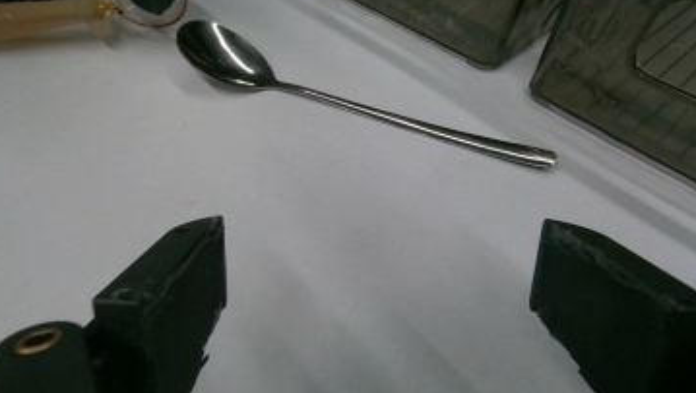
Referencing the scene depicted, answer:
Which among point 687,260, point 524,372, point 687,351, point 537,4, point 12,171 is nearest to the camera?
point 687,351

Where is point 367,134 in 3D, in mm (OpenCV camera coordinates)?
(8, -27, 186)

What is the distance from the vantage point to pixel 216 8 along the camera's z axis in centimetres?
25.7

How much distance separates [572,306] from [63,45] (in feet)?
0.890

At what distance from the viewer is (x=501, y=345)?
5.03 inches

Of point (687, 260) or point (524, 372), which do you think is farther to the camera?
point (687, 260)

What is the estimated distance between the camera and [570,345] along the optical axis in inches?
3.31

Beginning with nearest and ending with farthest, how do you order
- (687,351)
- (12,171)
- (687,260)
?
(687,351), (687,260), (12,171)

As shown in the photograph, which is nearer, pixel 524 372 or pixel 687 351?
pixel 687 351

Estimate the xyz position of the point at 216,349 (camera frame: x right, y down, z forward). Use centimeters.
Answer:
(-4.0, 4.7, 12.5)

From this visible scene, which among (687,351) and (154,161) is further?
(154,161)

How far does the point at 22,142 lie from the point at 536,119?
230mm

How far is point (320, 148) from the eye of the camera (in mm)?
181

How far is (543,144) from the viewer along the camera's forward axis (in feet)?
0.604

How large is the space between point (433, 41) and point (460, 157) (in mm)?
88

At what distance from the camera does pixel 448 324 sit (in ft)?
0.432

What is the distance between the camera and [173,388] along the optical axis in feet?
0.222

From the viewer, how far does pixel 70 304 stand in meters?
0.133

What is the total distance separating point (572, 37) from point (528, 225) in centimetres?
8.3

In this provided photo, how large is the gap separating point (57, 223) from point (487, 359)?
0.158 meters

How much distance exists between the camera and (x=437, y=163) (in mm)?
175

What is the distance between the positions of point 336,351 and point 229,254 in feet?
0.168

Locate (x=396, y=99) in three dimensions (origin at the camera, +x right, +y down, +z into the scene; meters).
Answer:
(0.023, -0.046, 0.201)
